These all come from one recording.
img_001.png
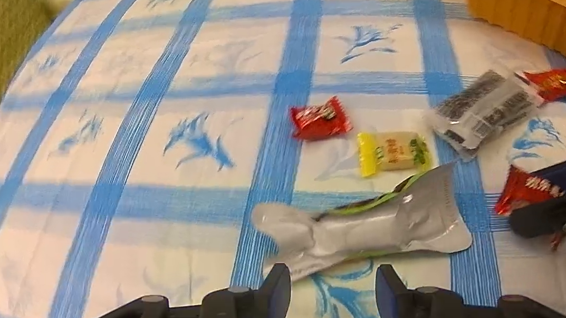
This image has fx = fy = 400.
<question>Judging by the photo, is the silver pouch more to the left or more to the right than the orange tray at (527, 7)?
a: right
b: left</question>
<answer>b</answer>
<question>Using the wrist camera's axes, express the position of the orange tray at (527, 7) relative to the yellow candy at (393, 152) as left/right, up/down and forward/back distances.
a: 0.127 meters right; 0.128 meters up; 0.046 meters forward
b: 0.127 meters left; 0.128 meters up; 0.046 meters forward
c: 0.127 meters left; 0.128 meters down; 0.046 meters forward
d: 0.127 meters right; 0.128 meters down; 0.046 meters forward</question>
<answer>a</answer>
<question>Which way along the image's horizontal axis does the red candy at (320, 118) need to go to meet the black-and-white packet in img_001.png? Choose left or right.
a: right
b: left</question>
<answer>a</answer>
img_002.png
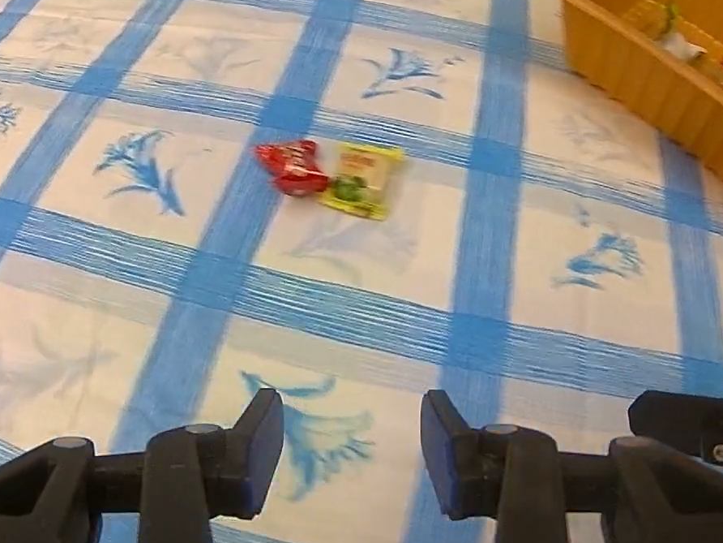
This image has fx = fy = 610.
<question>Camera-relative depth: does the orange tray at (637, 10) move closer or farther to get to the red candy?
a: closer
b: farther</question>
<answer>a</answer>
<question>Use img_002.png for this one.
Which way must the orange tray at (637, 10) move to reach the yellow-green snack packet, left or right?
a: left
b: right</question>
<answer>a</answer>
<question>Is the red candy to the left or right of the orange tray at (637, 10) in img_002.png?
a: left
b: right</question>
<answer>a</answer>
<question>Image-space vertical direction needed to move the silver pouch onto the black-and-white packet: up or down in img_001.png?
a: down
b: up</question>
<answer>b</answer>
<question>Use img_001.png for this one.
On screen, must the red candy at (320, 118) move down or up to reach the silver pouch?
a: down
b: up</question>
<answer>a</answer>
